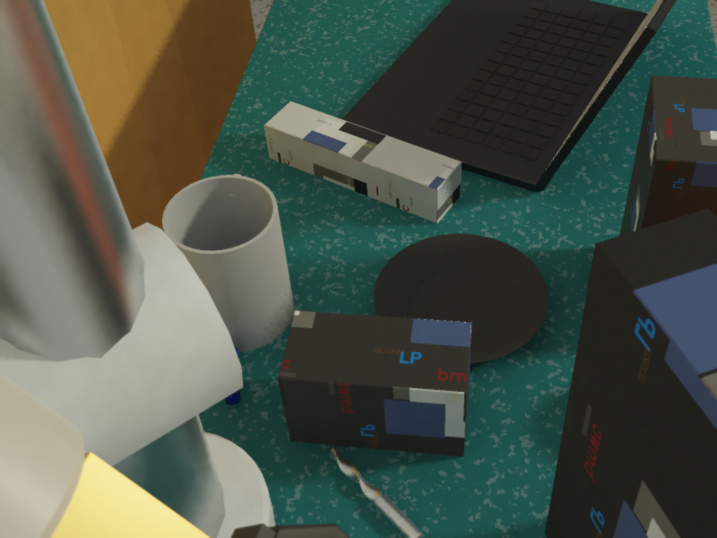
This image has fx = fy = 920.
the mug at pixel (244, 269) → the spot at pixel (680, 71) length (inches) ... 21.7
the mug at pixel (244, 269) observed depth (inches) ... 26.7
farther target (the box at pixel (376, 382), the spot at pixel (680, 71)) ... spot at pixel (680, 71)
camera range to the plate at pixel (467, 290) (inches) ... 30.2
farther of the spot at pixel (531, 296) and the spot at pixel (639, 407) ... spot at pixel (531, 296)
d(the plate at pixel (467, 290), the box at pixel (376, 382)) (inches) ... 7.1
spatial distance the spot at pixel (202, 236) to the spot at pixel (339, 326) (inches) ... 6.5
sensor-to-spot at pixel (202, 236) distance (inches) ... 29.5
